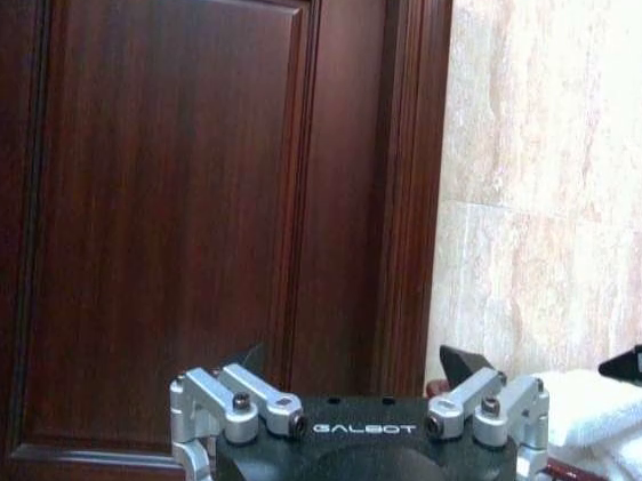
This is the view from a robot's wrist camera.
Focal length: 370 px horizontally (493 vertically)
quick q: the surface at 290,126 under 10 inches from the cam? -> No.
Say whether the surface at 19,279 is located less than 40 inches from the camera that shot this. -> Yes.
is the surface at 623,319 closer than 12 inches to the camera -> No.
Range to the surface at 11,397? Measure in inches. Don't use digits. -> Twenty-four inches.
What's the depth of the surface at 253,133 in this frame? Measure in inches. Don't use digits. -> Twenty-five inches.
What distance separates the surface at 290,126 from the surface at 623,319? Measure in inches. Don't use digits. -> Twenty-three inches.
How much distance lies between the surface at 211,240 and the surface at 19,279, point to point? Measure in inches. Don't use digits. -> Twelve inches.
